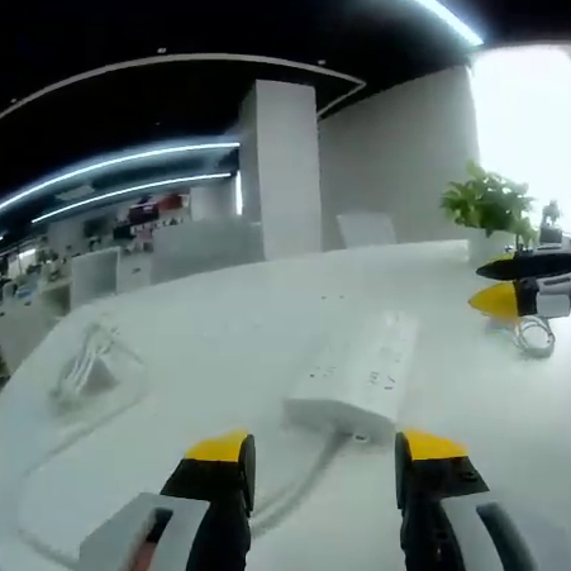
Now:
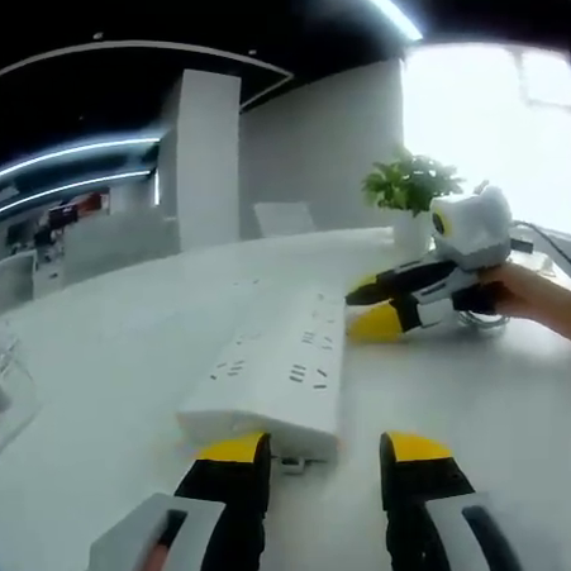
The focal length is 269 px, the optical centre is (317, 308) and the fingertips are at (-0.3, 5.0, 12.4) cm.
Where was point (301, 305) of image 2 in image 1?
[381, 321]
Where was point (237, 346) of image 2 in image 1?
[329, 353]
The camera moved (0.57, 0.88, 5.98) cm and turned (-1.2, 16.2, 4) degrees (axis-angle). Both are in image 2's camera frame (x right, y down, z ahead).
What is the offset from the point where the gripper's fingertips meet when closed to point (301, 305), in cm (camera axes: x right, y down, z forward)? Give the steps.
Same point in image 1: (381, 321)
Lens distortion: small
Without the rotation = (381, 321) rotated by (1.2, -16.2, -4) degrees = (304, 313)
Shift in y = 313 - 305 = 8 px, too small to triangulate
Depth by eye ~ 22.6 cm
Right of the camera = (x - centre x) * depth / focal length = (301 - 317) * 22.6 / 269 = -1.3 cm
Down from the camera = (y - centre y) * depth / focal length = (305 - 308) * 22.6 / 269 = -0.3 cm
From the fingertips = (right, down, depth) - fingertips = (-1.3, -0.3, 22.6) - (-0.3, 5.0, 12.4) = (-1.0, -5.3, 10.2) cm
If I closed now, would that point be between the fingertips? no
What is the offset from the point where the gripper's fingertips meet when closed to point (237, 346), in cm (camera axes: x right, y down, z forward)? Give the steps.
Same point in image 1: (329, 353)
Lens distortion: too large to triangulate
Depth by eye ~ 16.4 cm
Right of the camera ~ -5.1 cm
Down from the camera ~ 2.4 cm
From the fingertips = (right, down, depth) - fingertips = (-5.1, 2.4, 16.4) - (-0.3, 5.0, 12.4) = (-4.8, -2.6, 4.0) cm
If I closed now, would that point be between the fingertips? no
